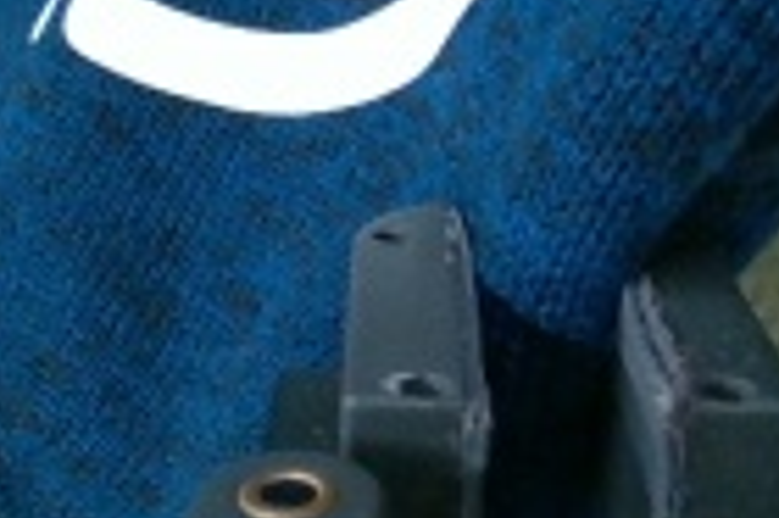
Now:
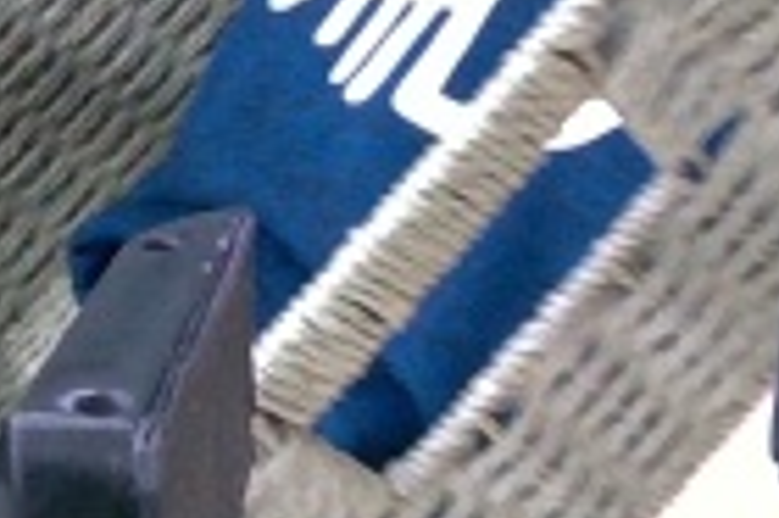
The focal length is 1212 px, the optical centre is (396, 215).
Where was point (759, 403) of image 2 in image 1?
out of view
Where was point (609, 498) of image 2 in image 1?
hidden
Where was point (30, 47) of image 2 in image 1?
hidden
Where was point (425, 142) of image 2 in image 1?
hidden
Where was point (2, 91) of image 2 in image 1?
hidden
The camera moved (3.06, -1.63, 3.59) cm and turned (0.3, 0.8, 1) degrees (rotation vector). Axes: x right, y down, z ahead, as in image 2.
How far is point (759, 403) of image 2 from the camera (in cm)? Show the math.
Match in image 1: out of view, so can't triangulate
Estimated depth ≈ 28.2 cm
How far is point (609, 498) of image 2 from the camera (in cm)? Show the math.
Match in image 1: hidden, so can't triangulate
Estimated depth ≈ 26.7 cm
